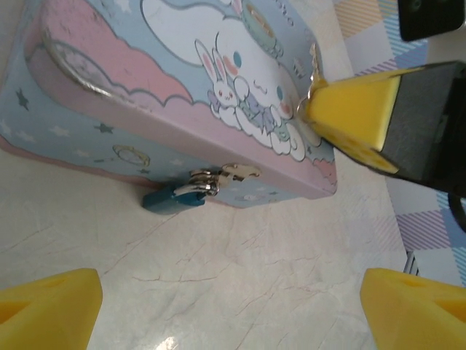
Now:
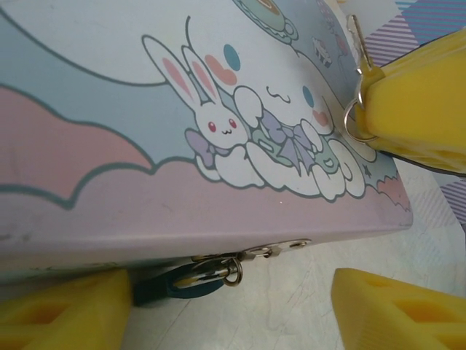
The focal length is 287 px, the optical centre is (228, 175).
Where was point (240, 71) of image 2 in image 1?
[240, 68]
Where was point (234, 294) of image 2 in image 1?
[206, 222]
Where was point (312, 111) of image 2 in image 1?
[280, 102]
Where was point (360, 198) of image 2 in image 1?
[299, 162]
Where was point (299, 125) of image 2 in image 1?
[269, 107]
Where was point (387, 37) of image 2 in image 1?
hidden
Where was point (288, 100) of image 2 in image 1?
[266, 92]
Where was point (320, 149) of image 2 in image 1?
[278, 124]
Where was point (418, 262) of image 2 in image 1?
[356, 262]
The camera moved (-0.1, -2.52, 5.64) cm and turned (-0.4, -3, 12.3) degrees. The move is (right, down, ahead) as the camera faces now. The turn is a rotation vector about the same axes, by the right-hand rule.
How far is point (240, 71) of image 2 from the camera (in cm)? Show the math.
Same point in image 1: (240, 68)
Lens distortion: small
With the camera's turn undone = (240, 68) rotated by (0.4, 3, -12.3) degrees = (232, 64)
Disparity in x = 232 − 240 = -8 px, too small to triangulate
Estimated depth ≈ 7.1 cm
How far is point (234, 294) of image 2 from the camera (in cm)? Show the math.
Same point in image 1: (206, 222)
Lens distortion: small
With the camera's turn undone = (206, 222) rotated by (0.4, 3, -12.3) degrees = (231, 222)
Disparity in y = 222 − 294 = -72 px
Pixels from centre = 222 − 175 = 47 px
Depth = (focal length × move down − pixels from centre × move ahead) / disparity = (287 × (-2.52) − 47 × 5.64) / (-72) = (-723.24 − 265.08) / (-72) = -988.32 / (-72) = 13.7 cm
